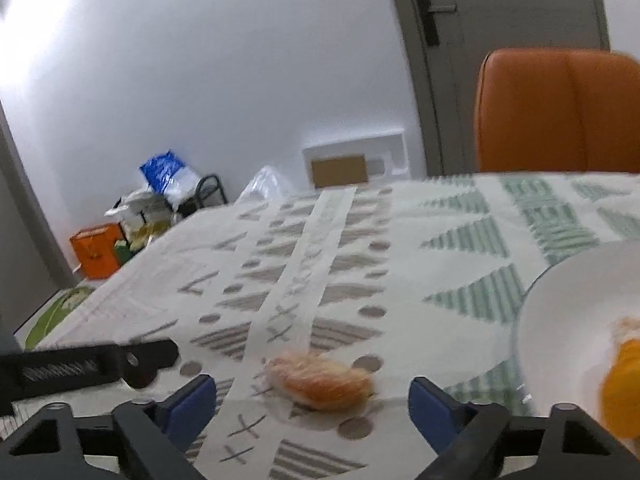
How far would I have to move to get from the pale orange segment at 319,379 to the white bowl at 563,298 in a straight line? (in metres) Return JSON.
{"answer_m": 0.147}
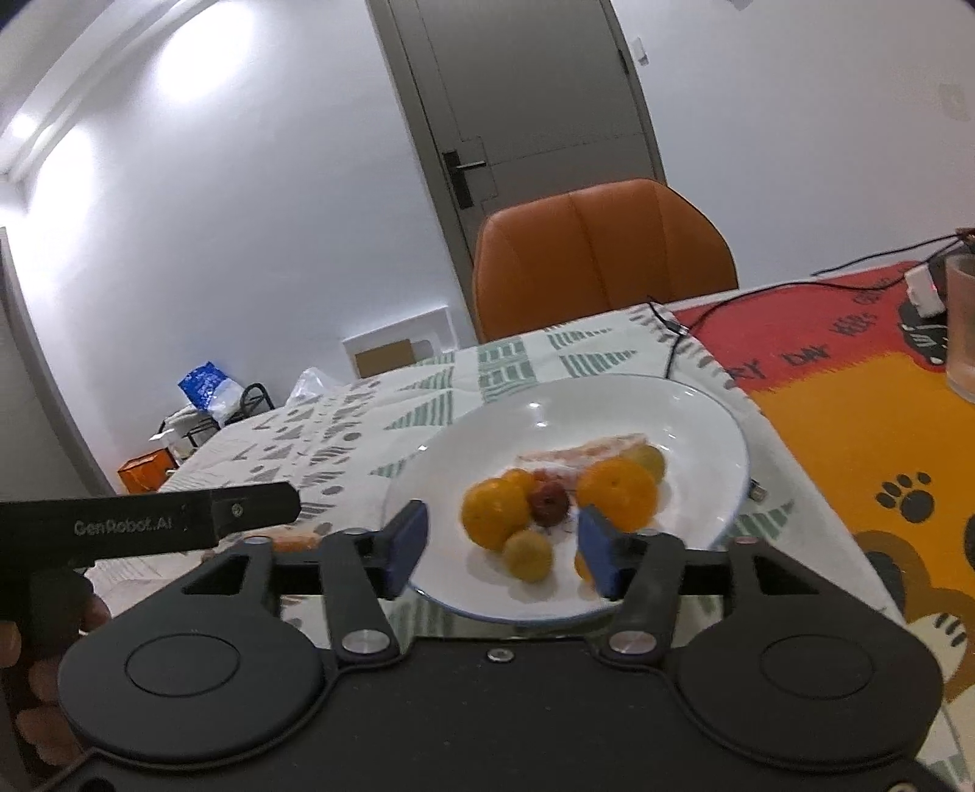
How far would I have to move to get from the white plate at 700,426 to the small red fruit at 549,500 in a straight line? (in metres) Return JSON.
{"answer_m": 0.098}
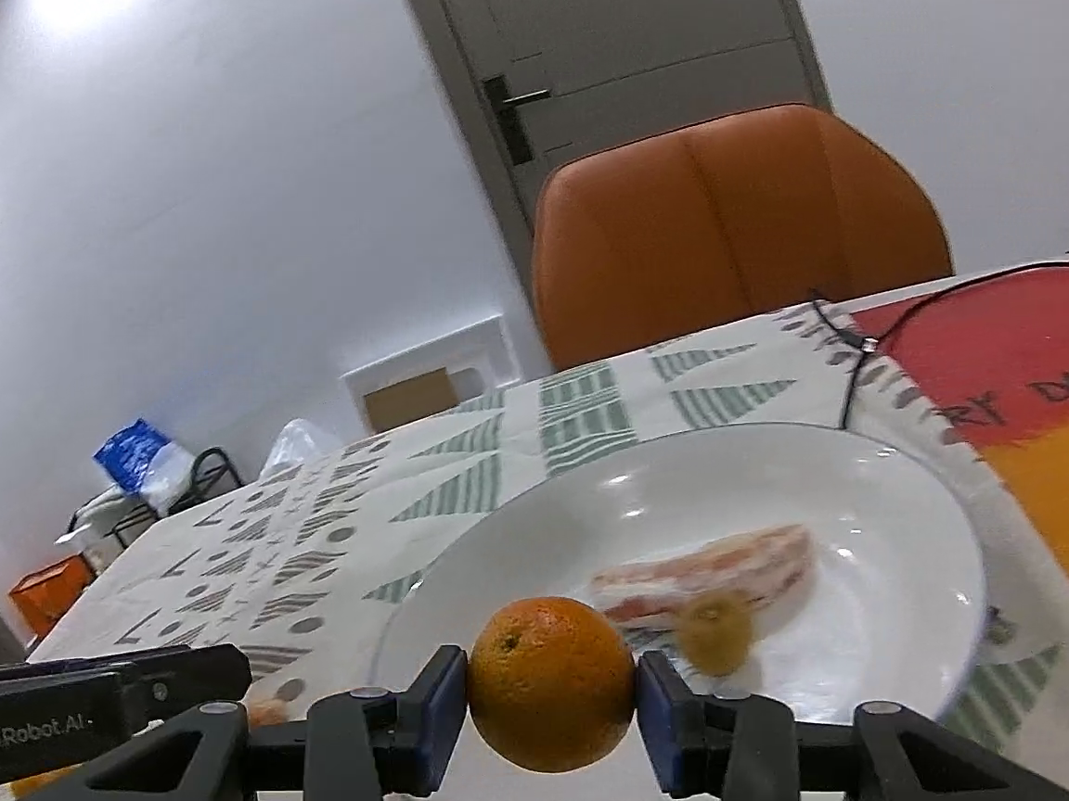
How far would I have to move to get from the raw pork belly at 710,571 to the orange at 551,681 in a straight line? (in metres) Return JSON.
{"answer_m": 0.129}
